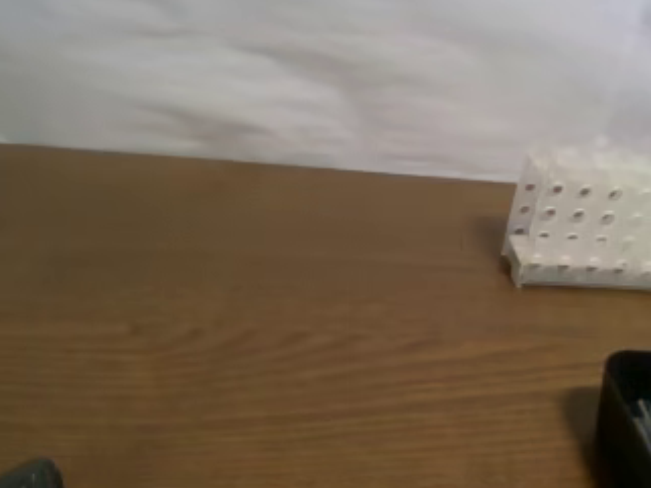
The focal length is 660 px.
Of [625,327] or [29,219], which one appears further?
[29,219]

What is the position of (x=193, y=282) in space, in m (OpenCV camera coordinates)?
(-0.088, 0.026, 0.453)

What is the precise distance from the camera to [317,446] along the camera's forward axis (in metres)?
0.328

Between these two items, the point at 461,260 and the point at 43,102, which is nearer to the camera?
the point at 461,260

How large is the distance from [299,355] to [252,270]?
9.9 cm

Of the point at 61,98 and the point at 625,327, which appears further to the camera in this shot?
the point at 61,98

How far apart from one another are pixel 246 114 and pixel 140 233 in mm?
173

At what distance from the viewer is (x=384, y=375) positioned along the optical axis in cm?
38.0

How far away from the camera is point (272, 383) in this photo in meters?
0.368

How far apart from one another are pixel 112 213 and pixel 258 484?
0.962 feet

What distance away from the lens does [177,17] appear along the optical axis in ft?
1.897

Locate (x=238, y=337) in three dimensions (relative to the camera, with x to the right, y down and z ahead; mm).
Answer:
(-52, 57, 404)

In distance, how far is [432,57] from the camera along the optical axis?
0.588m

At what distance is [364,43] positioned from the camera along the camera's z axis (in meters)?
0.584

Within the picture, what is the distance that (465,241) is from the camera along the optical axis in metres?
0.530

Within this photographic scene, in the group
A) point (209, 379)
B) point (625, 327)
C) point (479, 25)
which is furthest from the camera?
point (479, 25)

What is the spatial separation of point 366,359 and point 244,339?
2.94 inches

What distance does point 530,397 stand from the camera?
1.213ft

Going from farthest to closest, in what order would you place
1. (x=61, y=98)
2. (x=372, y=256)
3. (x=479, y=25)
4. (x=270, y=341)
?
(x=61, y=98), (x=479, y=25), (x=372, y=256), (x=270, y=341)

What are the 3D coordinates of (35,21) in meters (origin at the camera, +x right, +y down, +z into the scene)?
(-0.244, -0.189, 0.583)

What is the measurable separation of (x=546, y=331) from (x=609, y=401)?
109 millimetres

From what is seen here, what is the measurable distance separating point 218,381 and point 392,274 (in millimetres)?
163

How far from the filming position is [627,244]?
465 millimetres
